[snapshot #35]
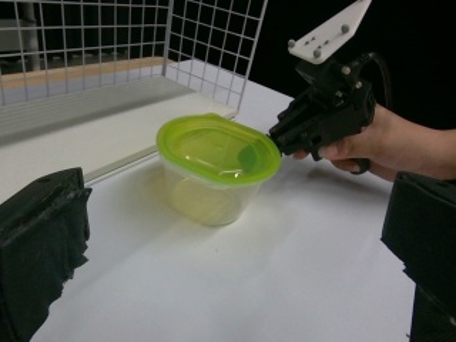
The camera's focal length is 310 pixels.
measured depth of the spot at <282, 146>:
31 cm
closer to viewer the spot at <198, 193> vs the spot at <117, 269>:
the spot at <117, 269>
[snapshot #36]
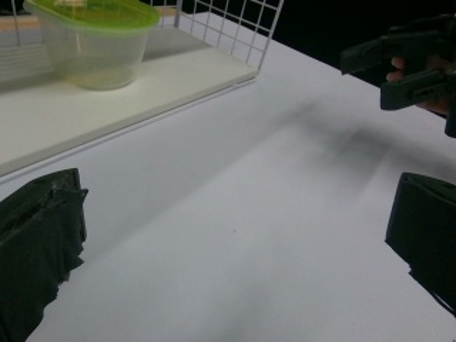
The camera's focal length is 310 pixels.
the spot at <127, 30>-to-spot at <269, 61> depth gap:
26 cm
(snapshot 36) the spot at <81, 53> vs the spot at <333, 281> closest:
the spot at <333, 281>
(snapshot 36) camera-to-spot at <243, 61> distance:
42 cm
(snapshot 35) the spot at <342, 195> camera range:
36 cm
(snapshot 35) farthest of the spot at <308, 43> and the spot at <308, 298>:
the spot at <308, 43>
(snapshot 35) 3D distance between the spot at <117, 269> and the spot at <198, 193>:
8 cm
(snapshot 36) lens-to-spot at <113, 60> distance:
26 cm
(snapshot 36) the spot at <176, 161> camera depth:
25 cm
